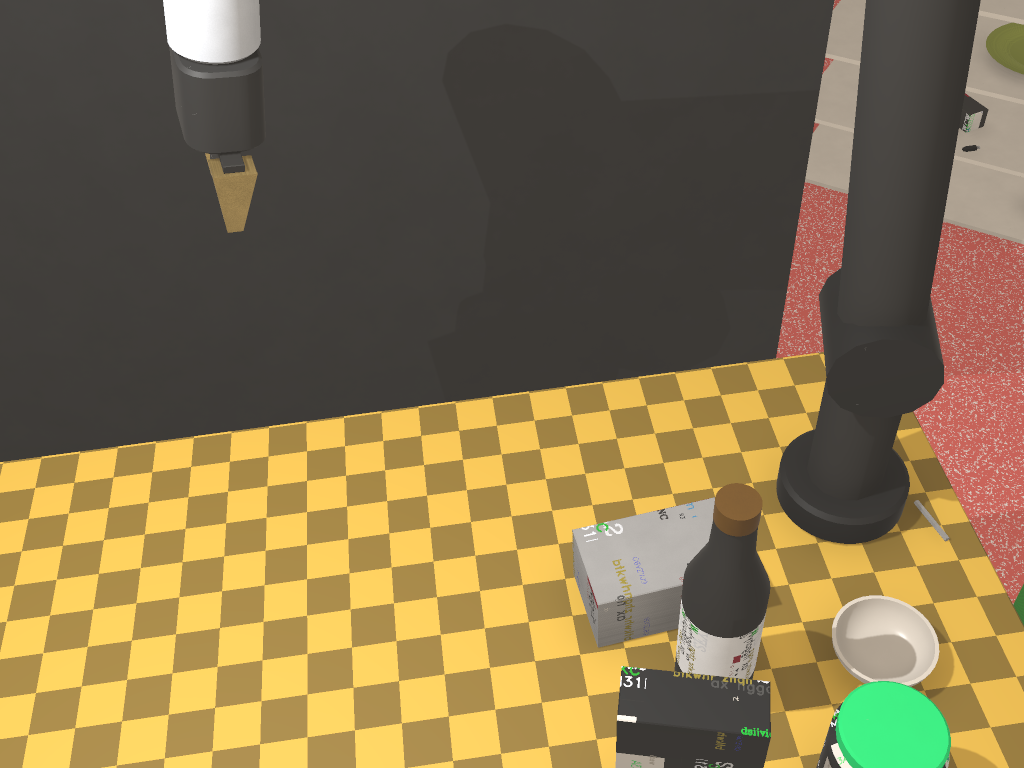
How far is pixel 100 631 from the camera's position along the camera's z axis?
37.09 inches

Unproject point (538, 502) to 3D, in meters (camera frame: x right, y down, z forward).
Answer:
(0.024, 0.107, 1.010)

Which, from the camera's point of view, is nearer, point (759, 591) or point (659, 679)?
point (659, 679)

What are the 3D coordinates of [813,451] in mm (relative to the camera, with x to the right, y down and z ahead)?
(257, 57, 949)

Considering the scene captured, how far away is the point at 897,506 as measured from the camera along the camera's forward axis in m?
0.94

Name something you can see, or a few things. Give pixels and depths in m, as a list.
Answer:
- box (638, 569): 0.878 m
- bottle (725, 592): 0.749 m

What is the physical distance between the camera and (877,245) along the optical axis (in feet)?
2.48

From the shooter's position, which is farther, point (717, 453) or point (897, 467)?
point (717, 453)

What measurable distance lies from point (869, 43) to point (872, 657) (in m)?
0.48

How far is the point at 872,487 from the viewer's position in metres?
0.94

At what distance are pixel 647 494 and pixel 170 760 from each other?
17.94 inches

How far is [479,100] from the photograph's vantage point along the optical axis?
1178 mm

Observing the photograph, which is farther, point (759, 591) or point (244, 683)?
point (244, 683)

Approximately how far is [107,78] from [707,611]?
78.4 centimetres

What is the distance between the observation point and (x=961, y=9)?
0.63 m

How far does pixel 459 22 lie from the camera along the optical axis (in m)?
1.11

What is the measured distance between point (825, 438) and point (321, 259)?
0.65m

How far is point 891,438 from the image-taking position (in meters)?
0.91
